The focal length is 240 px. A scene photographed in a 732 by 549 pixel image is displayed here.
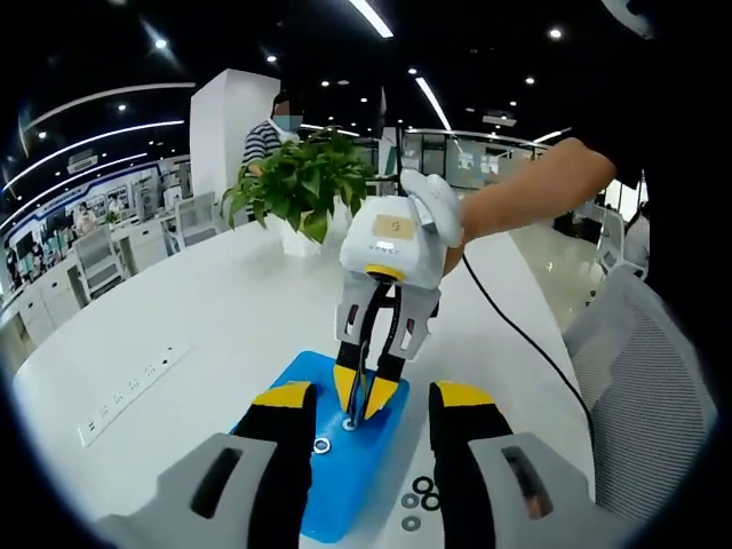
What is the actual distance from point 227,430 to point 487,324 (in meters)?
0.409

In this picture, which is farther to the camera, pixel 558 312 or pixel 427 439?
pixel 558 312

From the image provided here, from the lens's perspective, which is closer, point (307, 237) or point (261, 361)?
point (261, 361)

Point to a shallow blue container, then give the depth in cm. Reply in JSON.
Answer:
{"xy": [344, 482], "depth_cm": 15.6}

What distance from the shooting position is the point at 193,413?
19.8 cm

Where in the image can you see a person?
[269, 137]

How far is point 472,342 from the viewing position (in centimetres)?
33.0

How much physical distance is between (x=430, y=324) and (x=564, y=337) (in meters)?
0.252

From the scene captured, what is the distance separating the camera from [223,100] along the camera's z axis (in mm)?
1969

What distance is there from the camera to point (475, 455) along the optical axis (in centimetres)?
5.1

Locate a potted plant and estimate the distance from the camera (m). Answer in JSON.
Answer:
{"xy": [299, 184], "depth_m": 0.492}

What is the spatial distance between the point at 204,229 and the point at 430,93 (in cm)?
447.4

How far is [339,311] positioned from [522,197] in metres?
0.221

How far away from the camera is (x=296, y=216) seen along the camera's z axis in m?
0.516

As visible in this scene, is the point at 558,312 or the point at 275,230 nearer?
the point at 275,230

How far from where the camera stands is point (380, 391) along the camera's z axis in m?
0.189

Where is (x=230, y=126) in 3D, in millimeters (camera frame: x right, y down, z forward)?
(-1762, -1866, 2220)

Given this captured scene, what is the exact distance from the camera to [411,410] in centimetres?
23.5

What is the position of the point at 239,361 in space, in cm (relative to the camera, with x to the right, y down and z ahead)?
(-18.7, 12.4, 29.2)

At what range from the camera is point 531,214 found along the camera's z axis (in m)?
0.217
